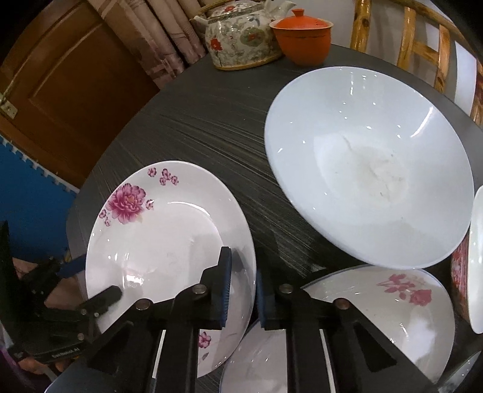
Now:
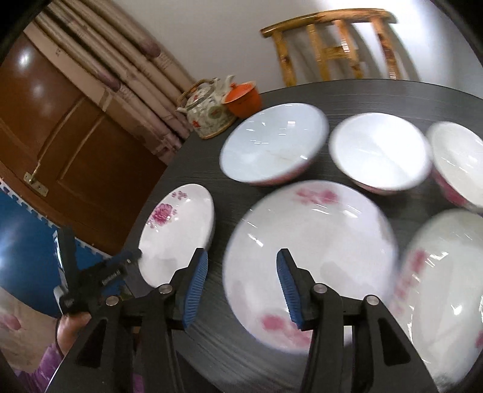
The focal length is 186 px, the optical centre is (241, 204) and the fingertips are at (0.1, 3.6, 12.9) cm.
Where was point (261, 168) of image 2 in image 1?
[332, 173]
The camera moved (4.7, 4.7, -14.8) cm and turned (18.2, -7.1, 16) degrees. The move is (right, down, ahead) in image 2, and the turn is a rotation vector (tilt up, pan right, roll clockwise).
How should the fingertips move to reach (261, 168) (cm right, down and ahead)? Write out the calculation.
Same point in image 1: (332, 173)
Lens distortion: small
Corrected for the turn = (332, 173) rotated by (-18.2, 7.1, -16) degrees = (355, 203)
Shift in x = 355 − 261 = 94 px
Pixels from centre = 355 − 241 = 114 px
Depth = (focal length × move right − pixels from centre × move ahead) ÷ shift = (186 × 4.7 − 114 × (-14.8)) ÷ 94 = (874.2 − (-1687.2)) ÷ 94 = 2561.4 ÷ 94 = 27.2 cm
Right of the camera ≈ 3.1 cm
Down from the camera ≈ -5.4 cm
Offset = (right, down, depth) − fingertips = (3.1, -5.4, 27.2) − (0.1, 3.6, 12.9) = (3.0, -9.0, 14.3) cm
Between the fingers? no
